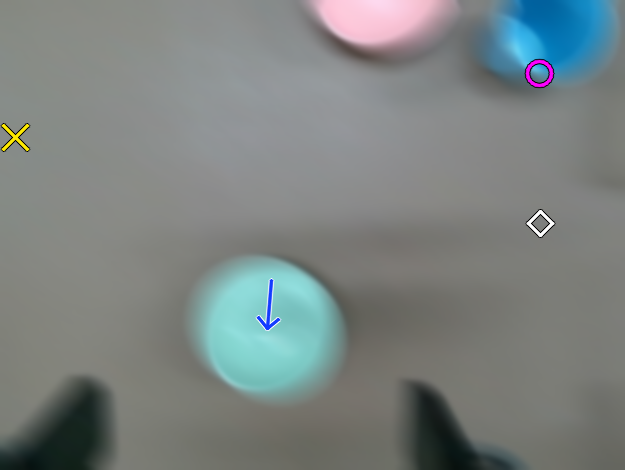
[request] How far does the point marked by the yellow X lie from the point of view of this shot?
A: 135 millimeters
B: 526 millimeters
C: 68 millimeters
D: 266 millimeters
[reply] B
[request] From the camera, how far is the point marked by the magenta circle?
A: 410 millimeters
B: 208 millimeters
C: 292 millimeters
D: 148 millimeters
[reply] A
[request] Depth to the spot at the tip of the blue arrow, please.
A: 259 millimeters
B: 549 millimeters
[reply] B
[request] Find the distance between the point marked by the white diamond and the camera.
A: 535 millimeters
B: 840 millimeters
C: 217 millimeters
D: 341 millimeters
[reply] A
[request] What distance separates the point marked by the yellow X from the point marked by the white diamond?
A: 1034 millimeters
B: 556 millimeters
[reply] B
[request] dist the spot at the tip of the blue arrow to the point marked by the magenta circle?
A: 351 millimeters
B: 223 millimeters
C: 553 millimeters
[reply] A
